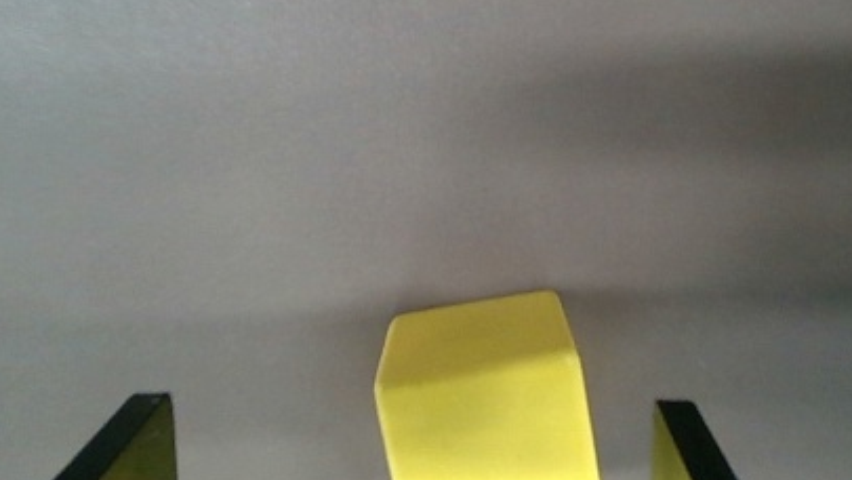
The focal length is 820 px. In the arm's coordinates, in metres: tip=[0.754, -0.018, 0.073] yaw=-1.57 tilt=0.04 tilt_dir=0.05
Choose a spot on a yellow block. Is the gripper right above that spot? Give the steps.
Yellow block: pixel (491, 457)
Going straight down, the gripper lands at: (429, 356)
Gap right in the image ~ 0.014 m
Gap up in the image ~ -0.022 m
Image right, in the arm's axes = (cos(yaw), sin(yaw)) = (cos(-1.57), sin(-1.57)) = (0.001, -1.000)
Image up, in the arm's axes = (-sin(yaw), cos(yaw)) = (1.000, 0.001)
Move = gap right * image right + gap up * image up = 0.014 * (0.001, -1.000) + (-0.022) * (1.000, 0.001) = (-0.022, -0.014) m
Goal = tip + move = (0.754, -0.018) + (-0.022, -0.014) = (0.732, -0.032) m
Length of the move = sqrt((-0.022)**2 + (-0.014)**2) = 0.026 m
Lined up (within 0.02 m)? 0.026 >= 0.02, so no
